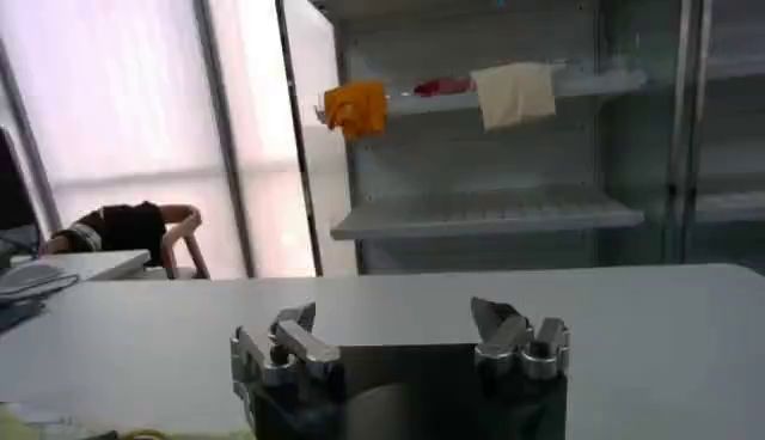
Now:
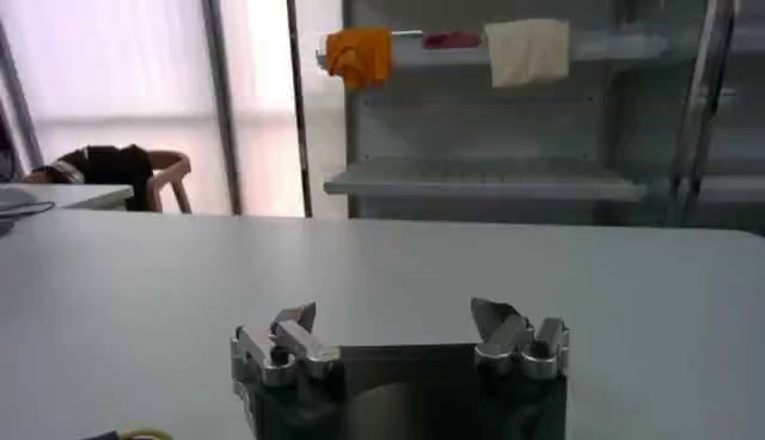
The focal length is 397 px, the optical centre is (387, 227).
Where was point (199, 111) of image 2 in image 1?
[207, 164]
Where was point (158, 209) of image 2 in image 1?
[173, 268]
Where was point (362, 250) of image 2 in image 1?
[371, 310]
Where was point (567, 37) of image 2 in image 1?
[550, 78]
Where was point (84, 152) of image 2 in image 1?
[100, 213]
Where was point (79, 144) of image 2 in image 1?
[95, 204]
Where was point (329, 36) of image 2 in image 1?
[326, 93]
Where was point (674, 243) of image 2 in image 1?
[666, 281]
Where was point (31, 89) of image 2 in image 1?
[49, 156]
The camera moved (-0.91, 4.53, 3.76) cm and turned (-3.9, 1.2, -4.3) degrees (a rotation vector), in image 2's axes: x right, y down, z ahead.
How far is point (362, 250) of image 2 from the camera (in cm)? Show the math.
In image 1: (371, 310)
Lens distortion: small
With the camera's turn undone = (371, 310) rotated by (3.9, -1.2, 4.3) degrees = (358, 281)
Parallax in y = 281 - 250 = 31 px
Pixels from centre = 281 - 227 = 54 px
Depth = (focal length * move down - pixels from centre * move ahead) / parallax = (397 * 4.53 - 54 * 3.76) / 31 = (1798.41 - 203.04) / 31 = 1595.37 / 31 = 51.5 cm
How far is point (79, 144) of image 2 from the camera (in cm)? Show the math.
In image 1: (95, 204)
Lens distortion: small
With the camera's turn undone = (95, 204) rotated by (3.9, -1.2, 4.3) degrees = (83, 153)
Parallax in y = 153 - 144 = 9 px, too small to triangulate
Estimated depth ~ 210.2 cm
